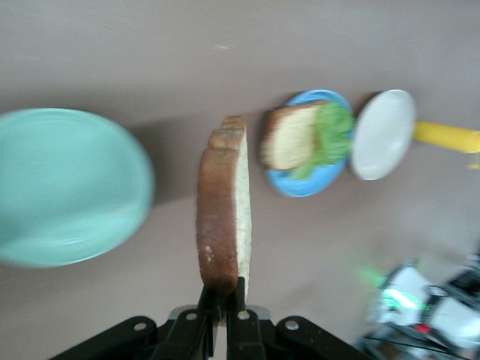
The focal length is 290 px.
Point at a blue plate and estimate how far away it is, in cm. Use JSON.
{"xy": [77, 183], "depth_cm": 37.2}
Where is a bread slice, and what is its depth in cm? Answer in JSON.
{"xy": [223, 217], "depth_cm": 12.8}
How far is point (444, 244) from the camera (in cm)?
98.6
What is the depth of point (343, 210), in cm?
66.0
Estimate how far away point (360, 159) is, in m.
0.591
